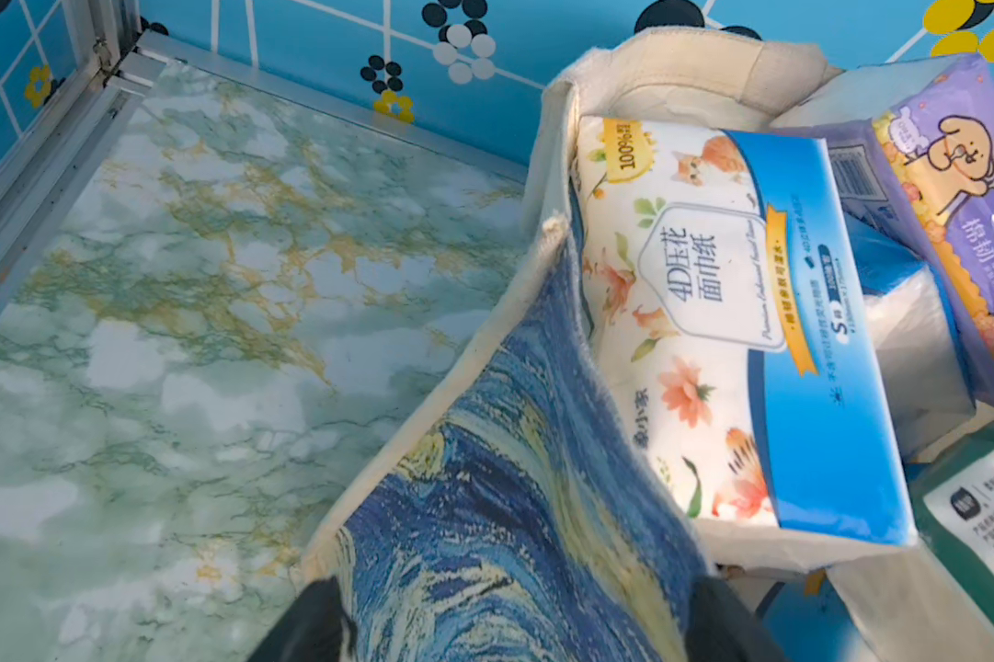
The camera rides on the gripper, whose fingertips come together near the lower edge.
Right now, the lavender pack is 22.8 cm from the gripper tips.
